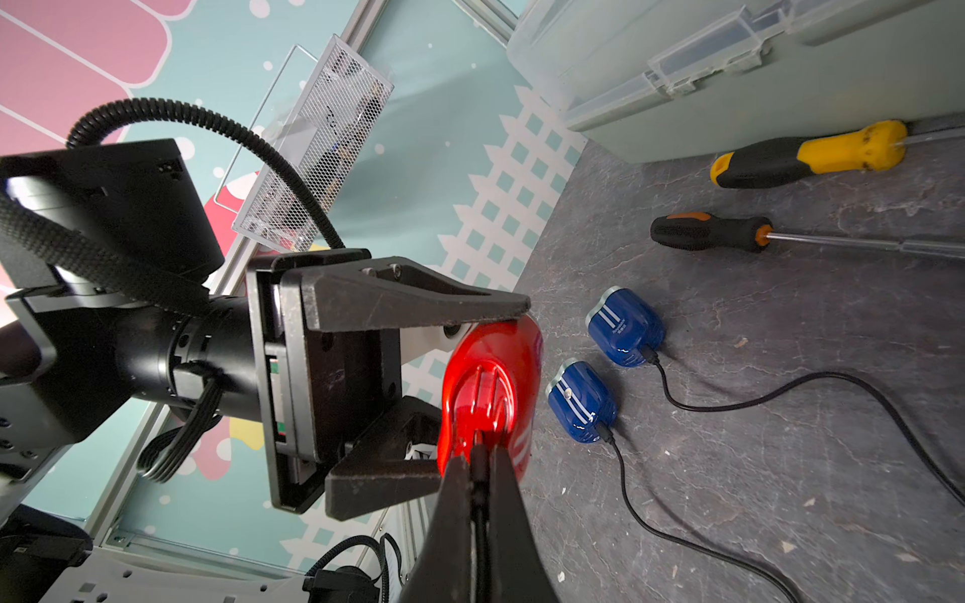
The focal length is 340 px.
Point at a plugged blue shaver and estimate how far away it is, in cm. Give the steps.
Pixel: (624, 325)
Endpoints: (599, 301), (644, 346)
Apparent span = √((644 - 599)² + (346 - 301)²) = 64 px
Physical span ≈ 6.0 cm
Depth = focal length × physical span / apparent span = 340 × 6.0 / 64 = 31.9 cm
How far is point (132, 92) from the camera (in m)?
0.489
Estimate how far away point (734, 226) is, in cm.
25.4
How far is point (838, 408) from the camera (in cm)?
18.1
